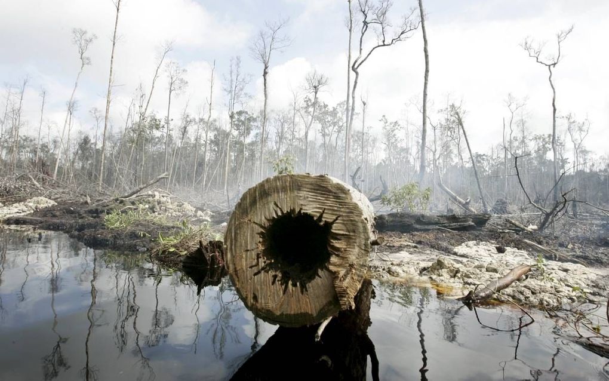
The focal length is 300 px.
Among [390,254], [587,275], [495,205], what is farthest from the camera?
[495,205]

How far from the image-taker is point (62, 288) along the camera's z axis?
3.17m

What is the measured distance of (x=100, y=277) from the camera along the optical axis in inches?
144

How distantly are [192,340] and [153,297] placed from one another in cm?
111

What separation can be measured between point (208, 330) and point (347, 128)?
731 inches

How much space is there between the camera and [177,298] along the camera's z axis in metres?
3.06

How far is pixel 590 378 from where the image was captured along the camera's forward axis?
6.06 feet

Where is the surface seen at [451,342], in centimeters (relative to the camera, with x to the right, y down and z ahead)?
(113, 117, 229)

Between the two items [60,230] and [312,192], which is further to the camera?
[60,230]

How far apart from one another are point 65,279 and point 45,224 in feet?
22.0

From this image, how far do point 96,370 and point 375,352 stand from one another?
5.79ft

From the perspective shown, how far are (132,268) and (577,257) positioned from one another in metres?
8.06

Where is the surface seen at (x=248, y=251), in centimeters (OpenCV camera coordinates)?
(-41, 44, 215)

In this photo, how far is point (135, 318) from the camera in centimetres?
247

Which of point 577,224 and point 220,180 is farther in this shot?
point 220,180

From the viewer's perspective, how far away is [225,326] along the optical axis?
244cm

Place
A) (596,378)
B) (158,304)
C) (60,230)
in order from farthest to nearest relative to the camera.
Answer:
(60,230)
(158,304)
(596,378)

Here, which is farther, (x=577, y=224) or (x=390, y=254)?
(x=577, y=224)

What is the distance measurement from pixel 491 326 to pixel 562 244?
642 centimetres

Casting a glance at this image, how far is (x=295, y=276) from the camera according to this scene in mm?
2104

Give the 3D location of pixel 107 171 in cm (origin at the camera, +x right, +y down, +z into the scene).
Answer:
(-2252, -221, 3394)

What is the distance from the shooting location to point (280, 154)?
135 feet

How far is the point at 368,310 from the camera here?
8.84ft
